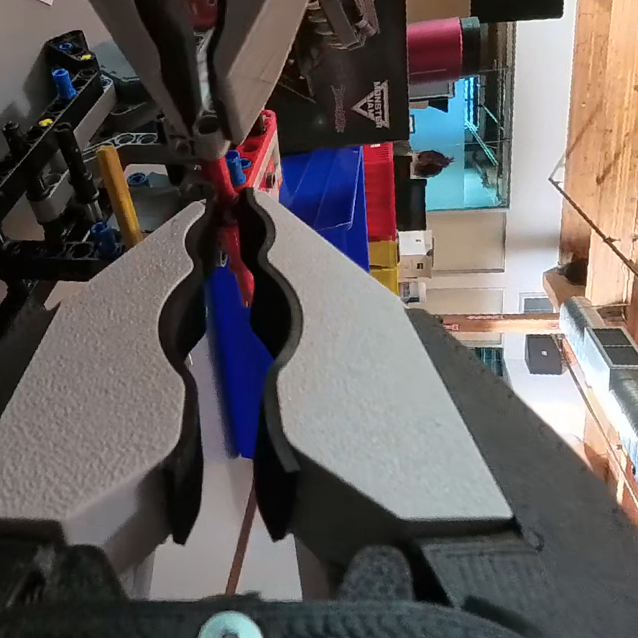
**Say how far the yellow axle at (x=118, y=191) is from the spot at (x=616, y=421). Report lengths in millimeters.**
5931 mm

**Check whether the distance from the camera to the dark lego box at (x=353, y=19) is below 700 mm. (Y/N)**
Y

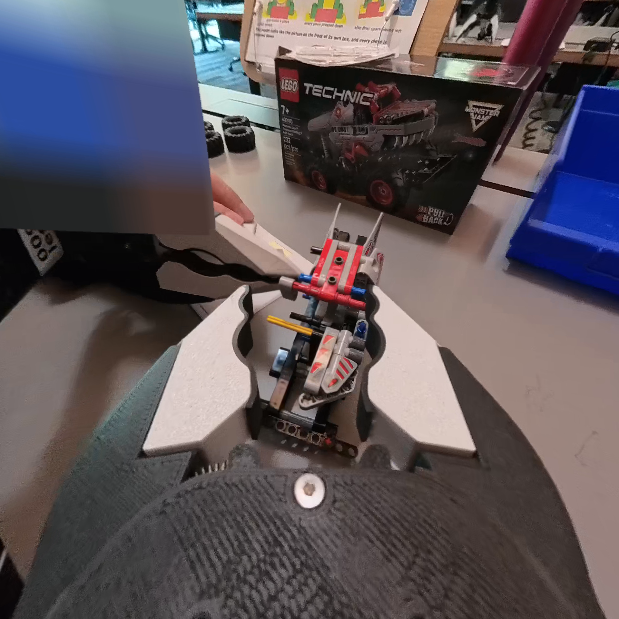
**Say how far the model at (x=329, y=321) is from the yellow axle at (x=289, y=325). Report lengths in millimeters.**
25 mm

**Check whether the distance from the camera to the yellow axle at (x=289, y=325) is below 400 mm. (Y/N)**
Y

